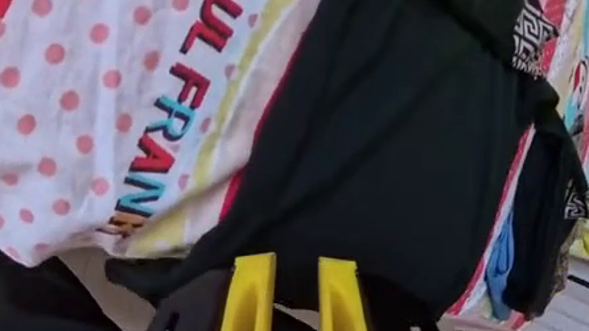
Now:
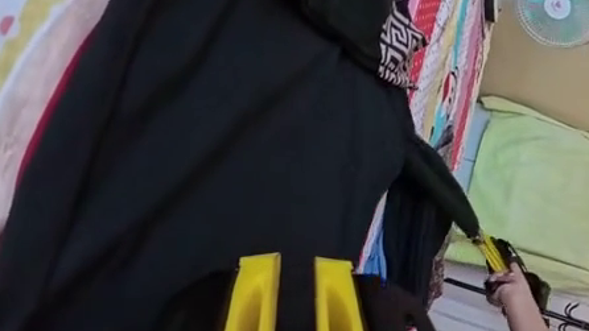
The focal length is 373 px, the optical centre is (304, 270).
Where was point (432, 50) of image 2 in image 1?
[563, 40]
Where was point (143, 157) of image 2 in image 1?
[341, 126]
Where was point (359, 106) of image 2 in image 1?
[499, 93]
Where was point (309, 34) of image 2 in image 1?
[458, 31]
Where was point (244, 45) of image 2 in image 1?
[411, 41]
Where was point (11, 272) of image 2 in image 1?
[246, 201]
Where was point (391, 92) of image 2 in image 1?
[523, 82]
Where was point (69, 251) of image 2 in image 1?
[287, 190]
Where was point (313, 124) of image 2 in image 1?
[461, 108]
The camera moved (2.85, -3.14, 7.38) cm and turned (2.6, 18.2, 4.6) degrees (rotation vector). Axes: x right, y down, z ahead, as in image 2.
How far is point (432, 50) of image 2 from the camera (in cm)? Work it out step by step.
Match in image 1: (563, 40)
Lens distortion: too large to triangulate
Depth ≈ 72.5 cm
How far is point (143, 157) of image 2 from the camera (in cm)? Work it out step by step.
Match in image 1: (341, 126)
Lens distortion: too large to triangulate
Depth ≈ 21.1 cm
